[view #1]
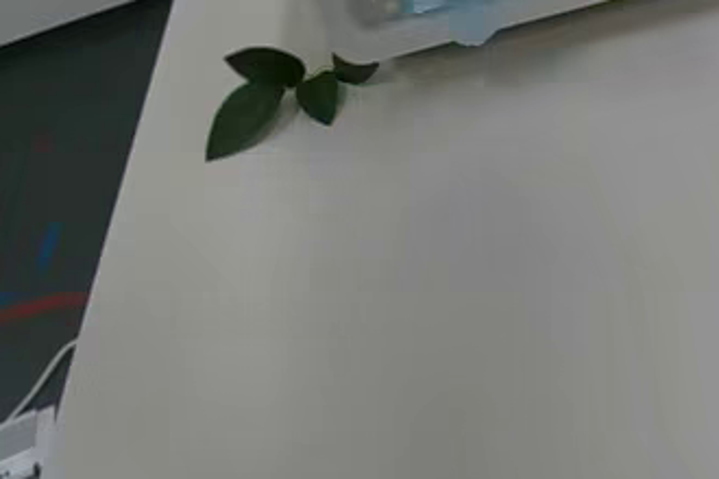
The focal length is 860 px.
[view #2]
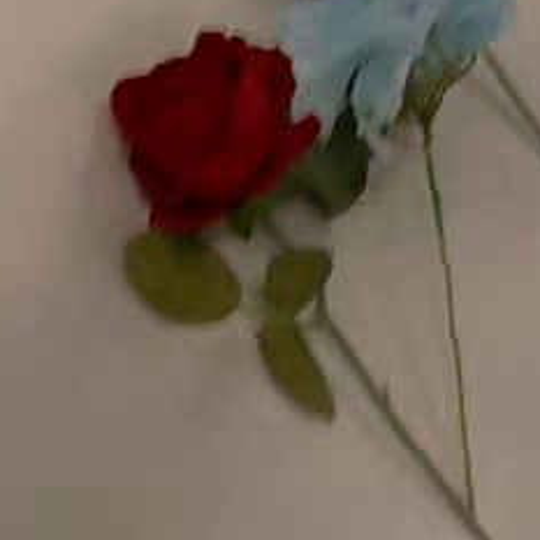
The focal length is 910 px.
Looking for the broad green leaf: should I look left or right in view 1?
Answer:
Left
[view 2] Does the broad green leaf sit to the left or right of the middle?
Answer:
Left
